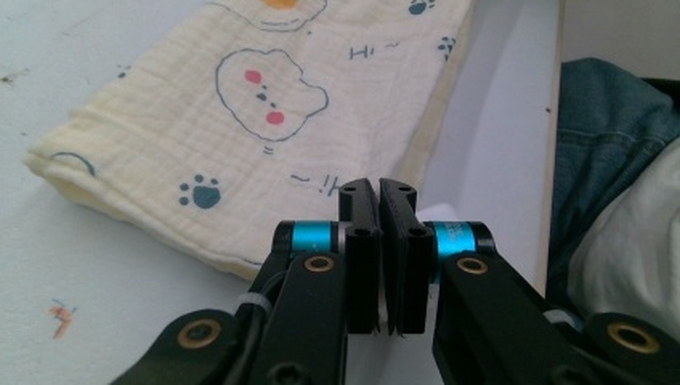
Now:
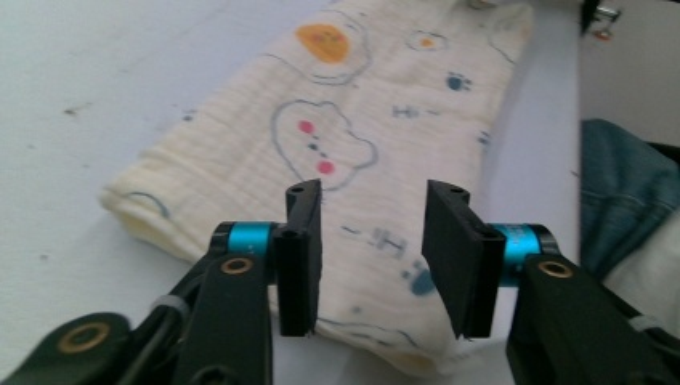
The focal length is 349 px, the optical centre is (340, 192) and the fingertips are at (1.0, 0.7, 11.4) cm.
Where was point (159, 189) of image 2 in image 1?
[86, 148]
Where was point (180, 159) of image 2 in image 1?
[111, 117]
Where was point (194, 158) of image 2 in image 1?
[128, 114]
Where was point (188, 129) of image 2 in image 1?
[121, 85]
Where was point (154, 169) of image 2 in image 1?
[83, 128]
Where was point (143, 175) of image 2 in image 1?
[70, 135]
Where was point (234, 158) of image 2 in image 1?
[172, 111]
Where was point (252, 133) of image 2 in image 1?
[192, 86]
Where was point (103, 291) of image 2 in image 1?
[42, 258]
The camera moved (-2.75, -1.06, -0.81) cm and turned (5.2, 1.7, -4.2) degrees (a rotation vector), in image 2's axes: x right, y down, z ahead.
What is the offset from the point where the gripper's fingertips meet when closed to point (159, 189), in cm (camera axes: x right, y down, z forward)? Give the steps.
In image 1: (86, 148)
Lens distortion: small
Corrected for the turn = (86, 148) rotated by (-5.2, -1.7, 4.2) degrees = (75, 160)
Shift in x = 75 − 159 = -84 px
Pixels from centre = 75 − 340 = -265 px
Depth = (focal length × move right − pixels from centre × move ahead) / shift = (349 × (-2.75) − (-265) × (-0.81)) / (-84) = (-959.75 − 214.65) / (-84) = -1174.4 / (-84) = 14.0 cm
Right of the camera = (x − centre x) × depth / focal length = (159 − 340) × 14.0 / 349 = -7.3 cm
Down from the camera = (y − centre y) × depth / focal length = (189 − 192) × 14.0 / 349 = -0.1 cm
Offset = (right, down, depth) − fingertips = (-7.3, -0.1, 14.0) − (1.0, 0.7, 11.4) = (-8.3, -0.8, 2.6) cm
If I closed now, would that point be between the fingertips? no
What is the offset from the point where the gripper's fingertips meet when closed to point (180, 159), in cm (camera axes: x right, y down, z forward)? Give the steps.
In image 1: (111, 117)
Lens distortion: small
Corrected for the turn = (111, 117) rotated by (-5.2, -1.7, 4.2) degrees = (105, 132)
Shift in x = 105 − 180 = -75 px
Pixels from centre = 105 − 340 = -235 px
Depth = (focal length × move right − pixels from centre × move ahead) / shift = (349 × (-2.75) − (-235) × (-0.81)) / (-75) = (-959.75 − 190.35) / (-75) = -1150.1 / (-75) = 15.3 cm
Right of the camera = (x − centre x) × depth / focal length = (180 − 340) × 15.3 / 349 = -7.0 cm
Down from the camera = (y − centre y) × depth / focal length = (159 − 192) × 15.3 / 349 = -1.4 cm
Offset = (right, down, depth) − fingertips = (-7.0, -1.4, 15.3) − (1.0, 0.7, 11.4) = (-8.0, -2.1, 3.9) cm
If I closed now, would that point be between the fingertips? no
